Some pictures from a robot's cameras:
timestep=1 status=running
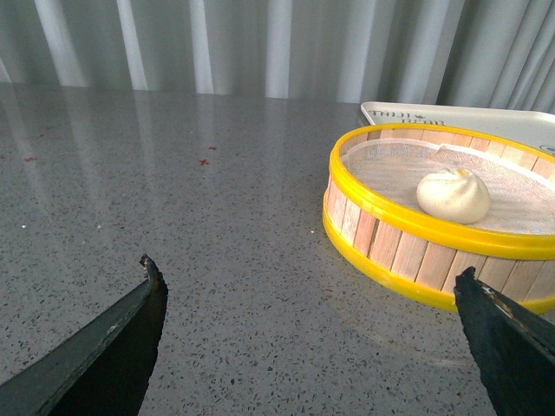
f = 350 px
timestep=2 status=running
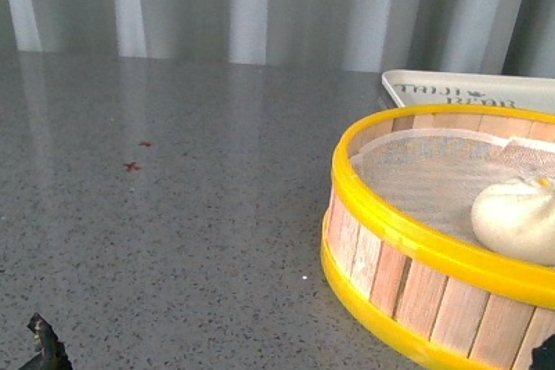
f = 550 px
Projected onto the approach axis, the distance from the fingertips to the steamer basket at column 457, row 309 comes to 115 millimeters.
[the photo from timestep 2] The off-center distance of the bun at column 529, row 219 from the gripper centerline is 134 millimeters right.
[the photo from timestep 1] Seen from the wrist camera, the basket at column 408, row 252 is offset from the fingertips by 81 millimeters right.
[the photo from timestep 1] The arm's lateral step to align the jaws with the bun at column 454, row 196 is 135 millimeters right.
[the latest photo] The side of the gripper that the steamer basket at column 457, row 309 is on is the right.
